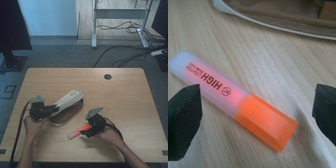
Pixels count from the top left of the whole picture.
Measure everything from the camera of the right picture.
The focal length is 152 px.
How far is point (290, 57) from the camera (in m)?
0.141
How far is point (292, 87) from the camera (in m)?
0.129
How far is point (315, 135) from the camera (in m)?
0.111
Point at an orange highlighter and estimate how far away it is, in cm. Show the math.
Pixel: (231, 95)
Edges: (222, 111), (239, 85)
Apparent size = sqrt((239 - 222)^2 + (111 - 85)^2) = 31 px
Physical size ≈ 2.4 cm
Distance = focal length * physical size / apparent size = 152 * 2.4 / 31 = 11.8 cm
